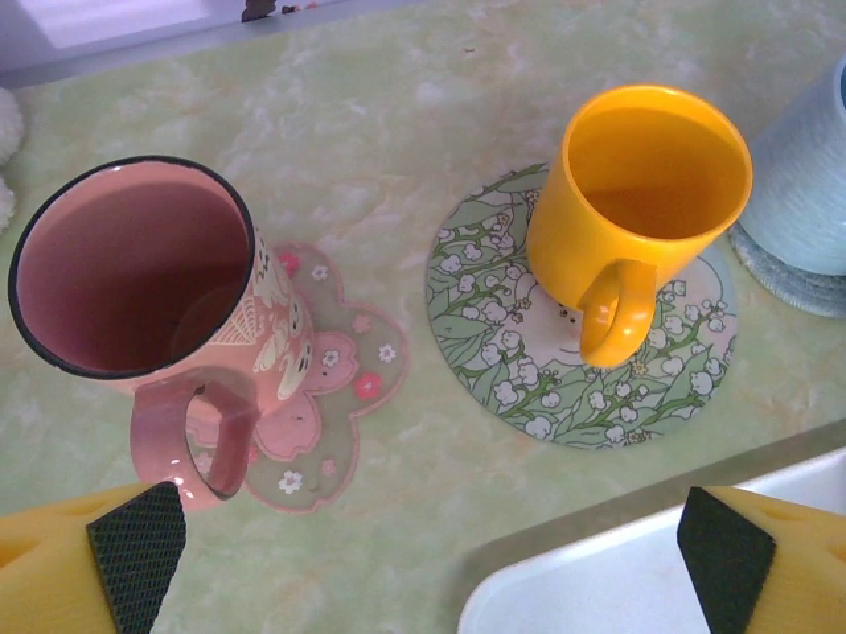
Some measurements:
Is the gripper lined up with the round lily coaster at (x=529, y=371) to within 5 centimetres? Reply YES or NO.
NO
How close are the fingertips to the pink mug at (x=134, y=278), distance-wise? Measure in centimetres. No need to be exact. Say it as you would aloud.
twenty centimetres
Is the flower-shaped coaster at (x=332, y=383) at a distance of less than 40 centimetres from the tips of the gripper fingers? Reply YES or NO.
YES
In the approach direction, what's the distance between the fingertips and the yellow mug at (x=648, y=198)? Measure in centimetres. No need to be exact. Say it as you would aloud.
twenty-two centimetres
